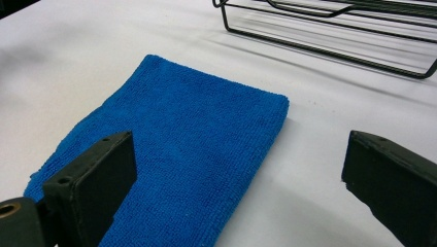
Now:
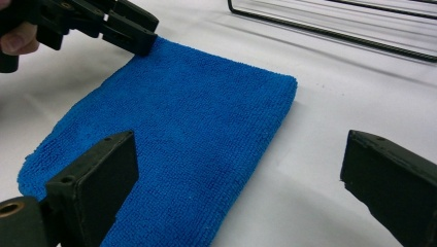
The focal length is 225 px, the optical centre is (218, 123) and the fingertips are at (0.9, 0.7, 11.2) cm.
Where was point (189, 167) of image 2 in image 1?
[186, 185]
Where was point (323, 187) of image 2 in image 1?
[316, 199]
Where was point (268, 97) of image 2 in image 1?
[261, 116]
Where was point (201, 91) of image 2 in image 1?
[198, 109]
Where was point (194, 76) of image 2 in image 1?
[191, 95]
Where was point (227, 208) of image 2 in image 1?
[221, 225]
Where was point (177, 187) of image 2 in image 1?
[175, 205]
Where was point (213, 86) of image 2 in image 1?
[209, 105]
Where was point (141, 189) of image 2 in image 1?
[140, 207]
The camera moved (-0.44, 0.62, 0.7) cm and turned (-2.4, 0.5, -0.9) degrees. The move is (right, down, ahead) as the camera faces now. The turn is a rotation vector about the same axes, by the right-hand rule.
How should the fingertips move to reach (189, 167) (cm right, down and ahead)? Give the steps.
Same point in image 1: (186, 185)
Lens distortion: small
Corrected for the turn = (186, 185) rotated by (2.4, -0.5, 0.9) degrees = (183, 175)
Disparity in y = 175 - 167 = 8 px, too small to triangulate
Estimated depth ≈ 13.6 cm
Right of the camera = (x - centre x) × depth / focal length = (189 - 218) × 13.6 / 225 = -1.8 cm
Down from the camera = (y - centre y) × depth / focal length = (167 - 123) × 13.6 / 225 = 2.7 cm
From the fingertips = (right, down, depth) - fingertips = (-1.8, 2.7, 13.6) - (0.9, 0.7, 11.2) = (-2.7, 2.0, 2.4) cm
Between the fingers? no
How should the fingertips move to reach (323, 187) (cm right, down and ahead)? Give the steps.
Same point in image 1: (316, 199)
Lens distortion: small
Corrected for the turn = (316, 199) rotated by (2.4, -0.5, 0.9) degrees = (311, 190)
Disparity in x = 311 - 323 = -12 px
Pixels from centre = 311 - 218 = 93 px
Depth = (focal length × move right - pixels from centre × move ahead) / disparity = (225 × (-0.44) - 93 × 0.7) / (-12) = (-99 - 65.1) / (-12) = -164.1 / (-12) = 13.7 cm
Right of the camera = (x - centre x) × depth / focal length = (323 - 218) × 13.7 / 225 = 6.4 cm
Down from the camera = (y - centre y) × depth / focal length = (187 - 123) × 13.7 / 225 = 3.9 cm
From the fingertips = (right, down, depth) - fingertips = (6.4, 3.9, 13.7) - (0.9, 0.7, 11.2) = (5.5, 3.2, 2.5) cm
Between the fingers? no
